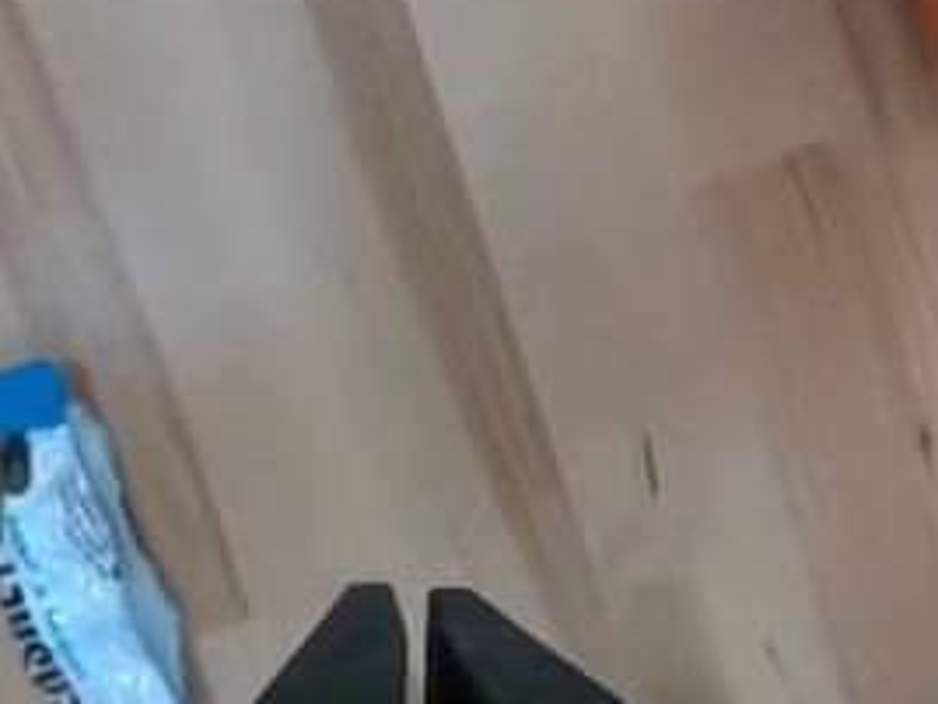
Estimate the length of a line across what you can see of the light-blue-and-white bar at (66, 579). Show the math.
Actual size ≈ 3.0 cm
Opposite edges: (3, 606), (142, 549)
Size in pixels = √((142 - 3)² + (606 - 549)²) = 150 px
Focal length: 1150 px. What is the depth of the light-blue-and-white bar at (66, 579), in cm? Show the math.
Distance = focal length × actual size / size in pixels = 1150 × 3.0 / 150 = 23.0 cm
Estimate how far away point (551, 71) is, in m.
0.234
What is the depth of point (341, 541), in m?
0.245
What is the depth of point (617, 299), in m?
0.240
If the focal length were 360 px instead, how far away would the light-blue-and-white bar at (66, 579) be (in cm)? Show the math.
Distance = focal length × actual size / size in pixels = 360 × 3.0 / 150 = 7.2 cm
